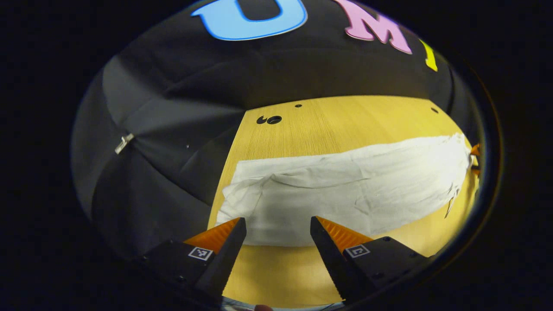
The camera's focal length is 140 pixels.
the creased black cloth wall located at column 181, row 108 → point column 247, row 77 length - 318 millimeters
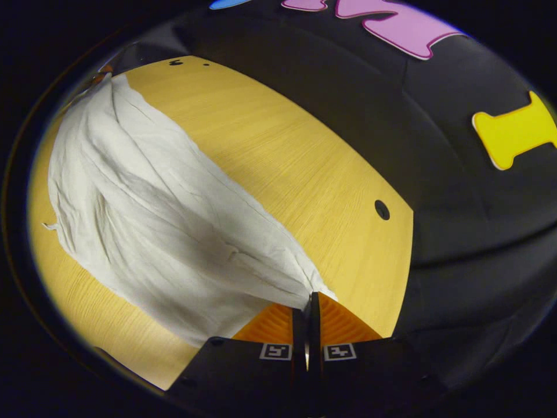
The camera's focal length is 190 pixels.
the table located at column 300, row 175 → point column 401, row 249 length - 306 millimeters
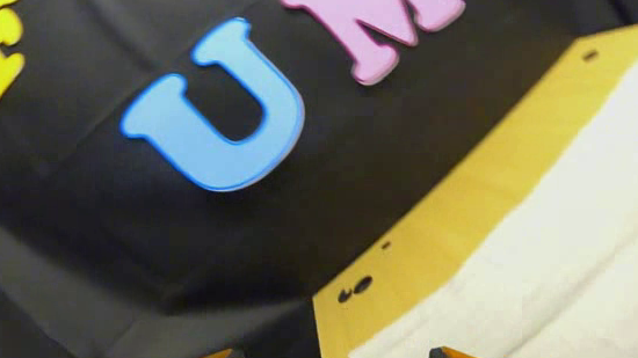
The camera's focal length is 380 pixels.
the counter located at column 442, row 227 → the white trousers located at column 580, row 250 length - 385 millimeters
